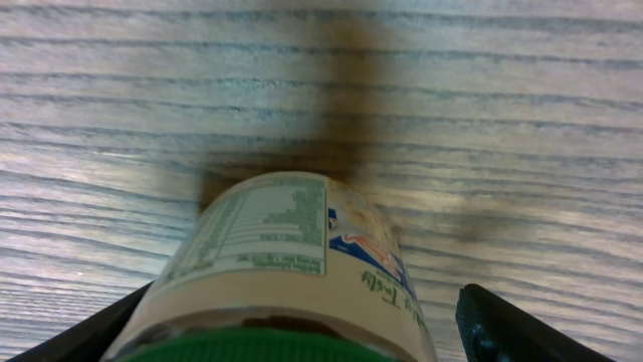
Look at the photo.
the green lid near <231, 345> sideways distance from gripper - 0.013 metres to the left
